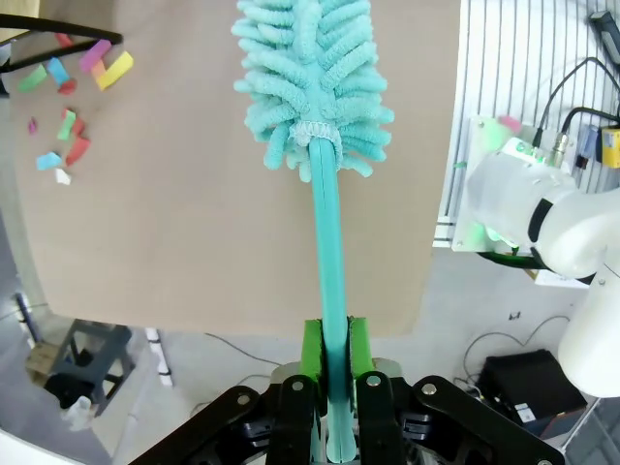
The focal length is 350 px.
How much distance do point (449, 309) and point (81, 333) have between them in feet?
6.10

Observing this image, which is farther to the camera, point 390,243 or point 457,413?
point 390,243

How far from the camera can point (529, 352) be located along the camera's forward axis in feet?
5.56

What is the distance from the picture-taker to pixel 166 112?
36.2 centimetres

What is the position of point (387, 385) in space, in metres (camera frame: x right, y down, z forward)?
(0.022, 0.045, 0.100)

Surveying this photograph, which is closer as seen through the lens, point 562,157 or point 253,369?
point 562,157

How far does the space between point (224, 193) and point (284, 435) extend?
0.35 metres

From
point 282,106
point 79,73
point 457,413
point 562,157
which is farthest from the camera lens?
point 562,157

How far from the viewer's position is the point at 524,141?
0.51 meters

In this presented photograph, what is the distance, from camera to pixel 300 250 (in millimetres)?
438

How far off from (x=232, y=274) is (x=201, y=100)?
0.22 metres

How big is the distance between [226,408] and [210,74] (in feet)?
1.16

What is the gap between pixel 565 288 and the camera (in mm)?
1550

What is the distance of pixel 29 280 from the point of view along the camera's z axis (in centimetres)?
146.4

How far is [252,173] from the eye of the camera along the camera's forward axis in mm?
397

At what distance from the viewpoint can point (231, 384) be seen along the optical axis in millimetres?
1712

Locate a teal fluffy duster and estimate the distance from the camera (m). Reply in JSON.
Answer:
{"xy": [310, 77], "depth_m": 0.125}

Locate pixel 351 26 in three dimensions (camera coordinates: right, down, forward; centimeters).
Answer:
(1.4, -8.5, 12.4)
